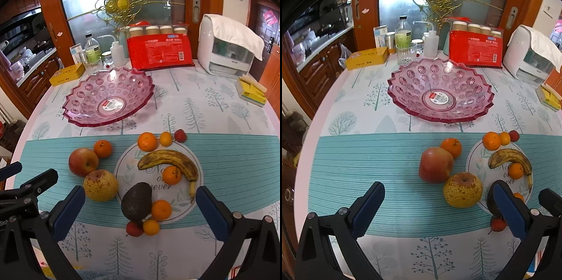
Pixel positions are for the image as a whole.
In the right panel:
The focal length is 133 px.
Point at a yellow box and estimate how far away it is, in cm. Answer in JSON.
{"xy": [367, 58], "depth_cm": 40.4}
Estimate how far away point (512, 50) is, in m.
0.45
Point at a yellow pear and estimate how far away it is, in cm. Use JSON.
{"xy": [462, 190], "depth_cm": 20.6}
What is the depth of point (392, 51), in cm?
47.5
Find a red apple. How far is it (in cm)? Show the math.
Position in the image: (435, 165)
Edges: (431, 183), (440, 147)
Apparent size = √((440 − 431)² + (183 − 147)²) = 37 px
Physical size ≈ 6.7 cm
Depth = focal length × physical size ÷ apparent size = 133 × 6.7 ÷ 37 = 24.1 cm
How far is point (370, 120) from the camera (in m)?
0.31
